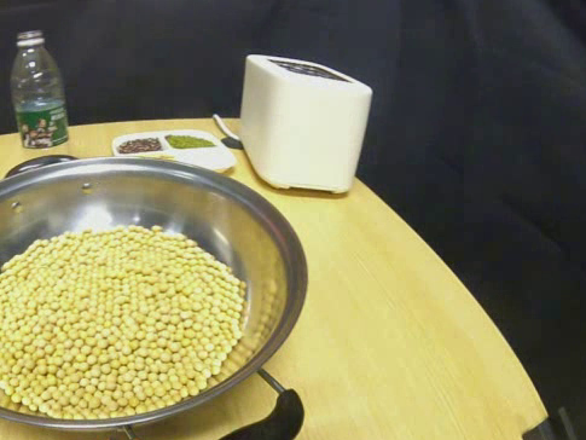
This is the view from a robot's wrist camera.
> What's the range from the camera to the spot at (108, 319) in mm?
209
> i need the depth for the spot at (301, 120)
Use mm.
405
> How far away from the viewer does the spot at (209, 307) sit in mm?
238
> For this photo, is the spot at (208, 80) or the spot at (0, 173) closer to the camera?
spot at (0, 173)
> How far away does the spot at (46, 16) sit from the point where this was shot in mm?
504
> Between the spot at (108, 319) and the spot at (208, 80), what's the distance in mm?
645
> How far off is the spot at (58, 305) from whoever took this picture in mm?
207
